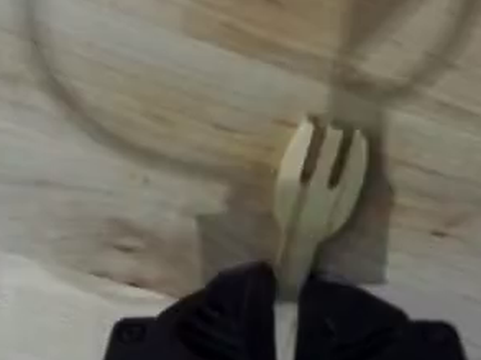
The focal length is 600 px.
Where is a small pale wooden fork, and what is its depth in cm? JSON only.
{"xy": [327, 153], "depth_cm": 17.4}
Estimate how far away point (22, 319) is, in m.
0.223
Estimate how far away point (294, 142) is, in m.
0.175
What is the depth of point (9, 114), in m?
0.177
